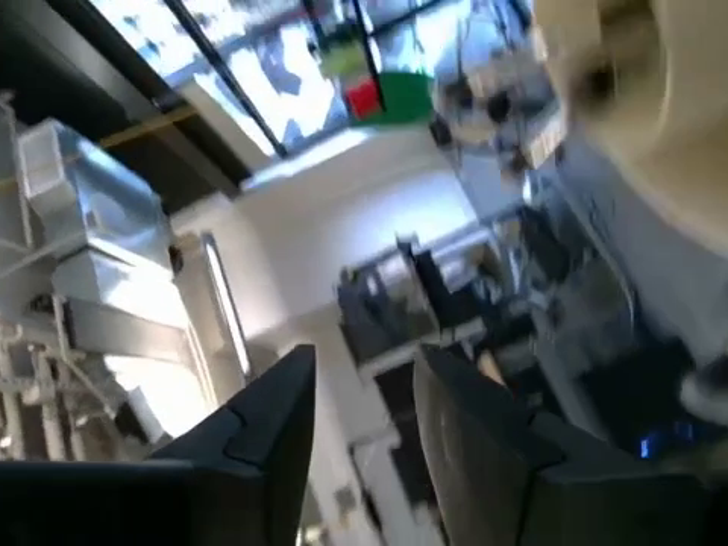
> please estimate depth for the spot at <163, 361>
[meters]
3.35 m
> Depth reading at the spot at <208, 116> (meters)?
3.95 m
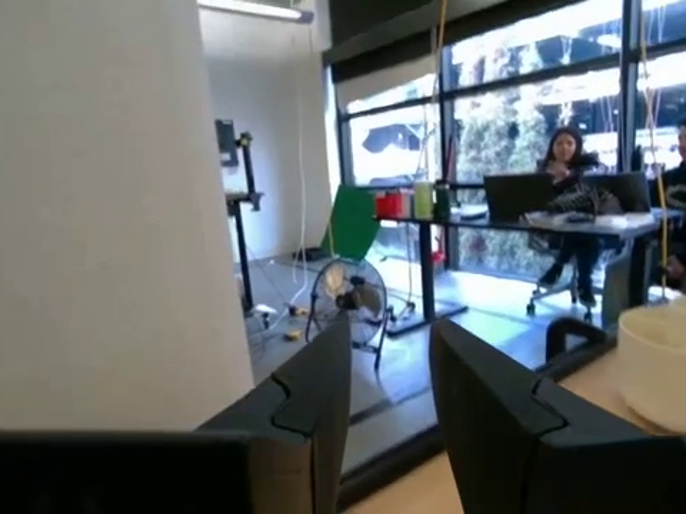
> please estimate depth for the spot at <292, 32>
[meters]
4.58 m
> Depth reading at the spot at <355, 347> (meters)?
2.81 m
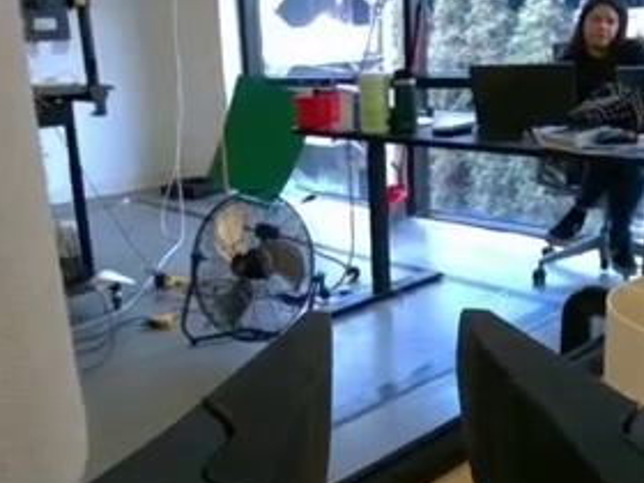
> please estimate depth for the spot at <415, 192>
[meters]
4.33 m
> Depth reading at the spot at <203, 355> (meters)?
2.80 m
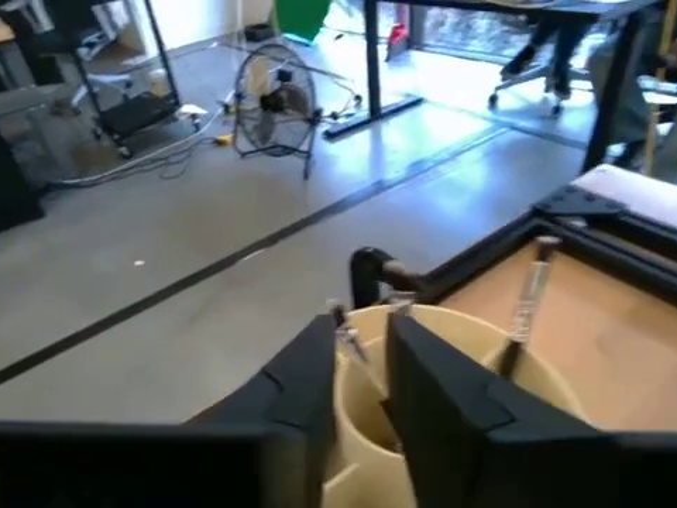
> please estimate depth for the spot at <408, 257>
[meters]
1.82 m
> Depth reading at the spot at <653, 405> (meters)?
0.30 m
